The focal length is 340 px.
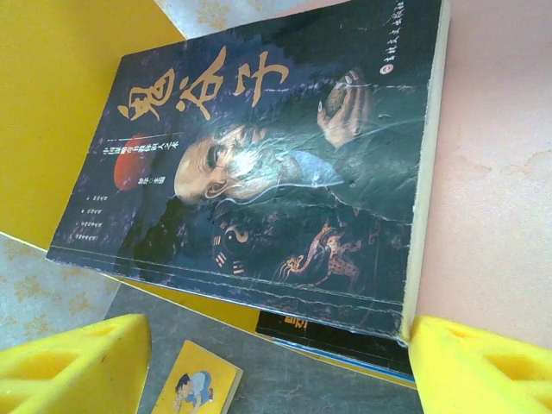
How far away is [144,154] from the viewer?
0.611ft

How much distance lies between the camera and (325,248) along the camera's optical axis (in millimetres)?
107

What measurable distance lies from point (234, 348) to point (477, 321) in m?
0.56

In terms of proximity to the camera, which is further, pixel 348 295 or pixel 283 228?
pixel 283 228

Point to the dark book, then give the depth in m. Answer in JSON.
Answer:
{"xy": [276, 172], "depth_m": 0.132}

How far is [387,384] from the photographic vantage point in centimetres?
44.6

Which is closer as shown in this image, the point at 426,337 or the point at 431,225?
the point at 426,337

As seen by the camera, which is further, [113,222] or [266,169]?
[113,222]

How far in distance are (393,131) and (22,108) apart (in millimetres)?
203

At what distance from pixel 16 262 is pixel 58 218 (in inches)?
26.77

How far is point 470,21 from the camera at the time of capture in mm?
145

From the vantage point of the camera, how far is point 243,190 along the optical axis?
0.451ft

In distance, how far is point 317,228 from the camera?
112 mm

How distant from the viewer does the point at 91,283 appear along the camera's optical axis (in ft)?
2.79

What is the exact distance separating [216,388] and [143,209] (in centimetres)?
48.4

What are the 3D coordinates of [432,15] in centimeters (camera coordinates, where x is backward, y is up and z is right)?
(-12.0, 6.8, 5.5)

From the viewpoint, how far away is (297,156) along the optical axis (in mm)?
130

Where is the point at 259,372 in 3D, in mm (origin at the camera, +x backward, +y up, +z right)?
(-543, -272, -33)
